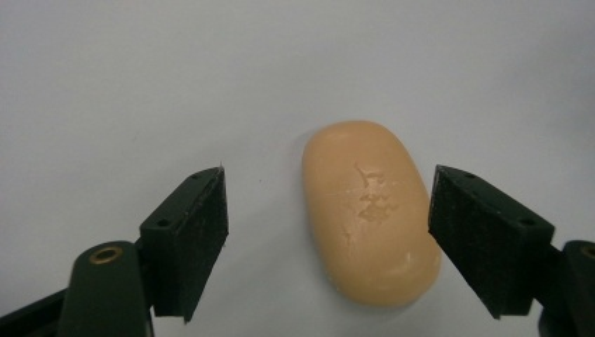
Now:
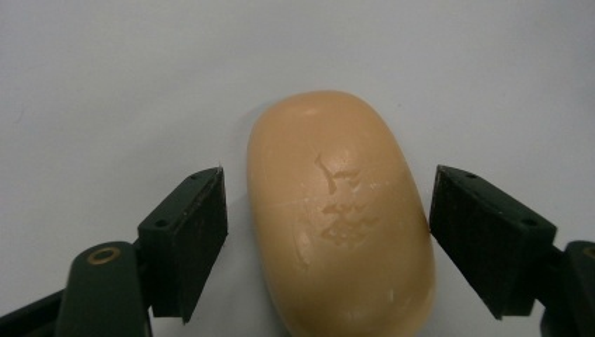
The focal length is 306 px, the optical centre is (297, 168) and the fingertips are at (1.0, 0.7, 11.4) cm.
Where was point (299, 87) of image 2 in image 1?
[336, 119]
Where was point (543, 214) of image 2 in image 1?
[540, 214]
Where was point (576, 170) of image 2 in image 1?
[553, 182]
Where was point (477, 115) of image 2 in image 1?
[472, 140]
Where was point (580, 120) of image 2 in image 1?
[554, 144]
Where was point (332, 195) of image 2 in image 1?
[366, 189]
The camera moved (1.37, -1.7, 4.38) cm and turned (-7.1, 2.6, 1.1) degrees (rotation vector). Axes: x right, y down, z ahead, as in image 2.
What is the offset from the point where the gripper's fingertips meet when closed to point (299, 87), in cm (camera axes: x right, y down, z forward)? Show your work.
Same point in image 1: (336, 119)
Lens distortion: small
Corrected for the turn = (336, 119) rotated by (7.1, -2.6, -1.1) degrees = (322, 79)
Shift in x = 322 - 299 = 23 px
Pixels from centre = 322 - 297 = 25 px
Depth = (focal length × move right - pixels from centre × move ahead) / shift = (306 × 1.37 - 25 × 4.38) / 23 = (419.22 - 109.5) / 23 = 309.72 / 23 = 13.5 cm
Right of the camera = (x - centre x) × depth / focal length = (299 - 297) × 13.5 / 306 = 0.1 cm
Down from the camera = (y - centre y) × depth / focal length = (87 - 168) × 13.5 / 306 = -3.6 cm
From the fingertips = (right, down, depth) - fingertips = (0.1, -3.6, 13.5) - (1.0, 0.7, 11.4) = (-0.9, -4.3, 2.1) cm
If I closed now, would that point be between the fingertips? no
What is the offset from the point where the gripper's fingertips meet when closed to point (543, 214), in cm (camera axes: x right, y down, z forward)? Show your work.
Same point in image 1: (540, 214)
Lens distortion: small
Corrected for the turn = (540, 214) rotated by (7.1, -2.6, -1.1) degrees = (516, 171)
Shift in y = 171 - 214 = -43 px
Pixels from centre = 171 - 168 = 3 px
Depth = (focal length × move down - pixels from centre × move ahead) / shift = (306 × (-1.7) - 3 × 4.38) / (-43) = (-520.2 - 13.14) / (-43) = -533.34 / (-43) = 12.4 cm
Right of the camera = (x - centre x) × depth / focal length = (543 - 297) × 12.4 / 306 = 10.0 cm
Down from the camera = (y - centre y) × depth / focal length = (214 - 168) × 12.4 / 306 = 1.9 cm
From the fingertips = (right, down, depth) - fingertips = (10.0, 1.9, 12.4) - (1.0, 0.7, 11.4) = (9.0, 1.2, 1.0) cm
If I closed now, would that point be between the fingertips? no
